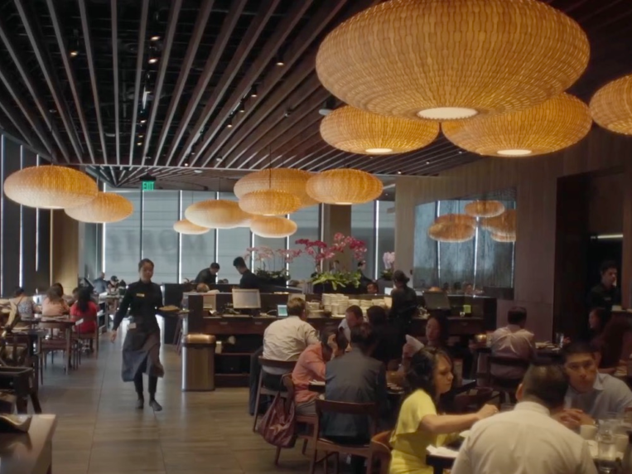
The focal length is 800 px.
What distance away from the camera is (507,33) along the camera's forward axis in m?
3.36

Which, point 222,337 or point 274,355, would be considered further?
point 222,337

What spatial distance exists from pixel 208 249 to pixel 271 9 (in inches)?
824

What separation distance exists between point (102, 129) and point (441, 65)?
9.93m

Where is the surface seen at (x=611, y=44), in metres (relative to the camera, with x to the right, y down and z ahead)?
(2.68, -1.75, 7.20)

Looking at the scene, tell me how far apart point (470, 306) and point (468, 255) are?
4.17 metres

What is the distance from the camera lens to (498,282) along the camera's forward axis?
1427 centimetres

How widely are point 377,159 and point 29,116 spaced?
6834 millimetres

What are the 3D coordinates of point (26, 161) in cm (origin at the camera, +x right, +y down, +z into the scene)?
(-571, -150, 1617)

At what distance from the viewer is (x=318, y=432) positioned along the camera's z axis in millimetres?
5618

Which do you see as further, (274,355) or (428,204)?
(428,204)

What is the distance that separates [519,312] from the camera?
7599 millimetres

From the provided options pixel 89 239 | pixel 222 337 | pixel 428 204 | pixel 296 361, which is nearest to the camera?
pixel 296 361

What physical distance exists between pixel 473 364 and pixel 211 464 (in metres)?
4.17

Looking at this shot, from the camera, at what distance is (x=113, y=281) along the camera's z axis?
23017mm

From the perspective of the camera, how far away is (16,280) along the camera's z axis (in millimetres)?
15920

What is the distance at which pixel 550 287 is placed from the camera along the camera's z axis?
1244 cm

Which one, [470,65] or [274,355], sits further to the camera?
[274,355]

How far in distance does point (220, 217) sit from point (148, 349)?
22.1ft

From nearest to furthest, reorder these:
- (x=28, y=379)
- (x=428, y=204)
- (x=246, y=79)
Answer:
(x=28, y=379)
(x=246, y=79)
(x=428, y=204)

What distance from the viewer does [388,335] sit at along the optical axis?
25.0ft

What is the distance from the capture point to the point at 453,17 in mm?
3336

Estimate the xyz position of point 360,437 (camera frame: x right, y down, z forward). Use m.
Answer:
(0.31, 1.37, 5.50)
